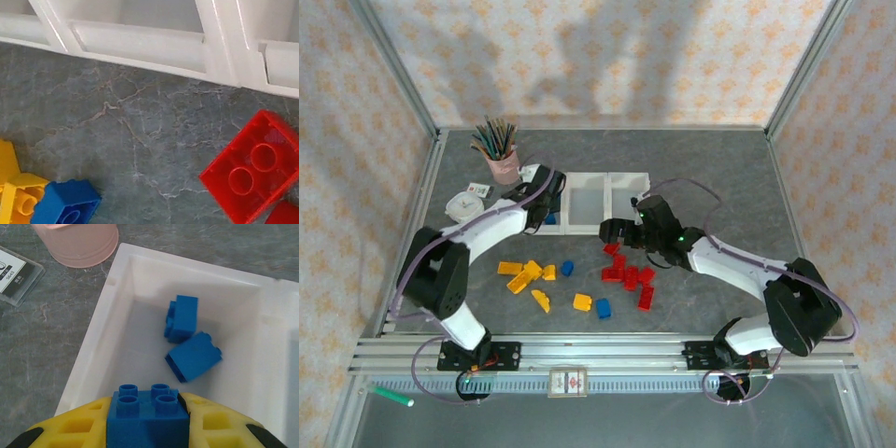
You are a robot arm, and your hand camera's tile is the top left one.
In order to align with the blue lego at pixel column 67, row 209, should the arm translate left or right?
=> Left
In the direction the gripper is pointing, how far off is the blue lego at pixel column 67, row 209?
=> Approximately 96 millimetres
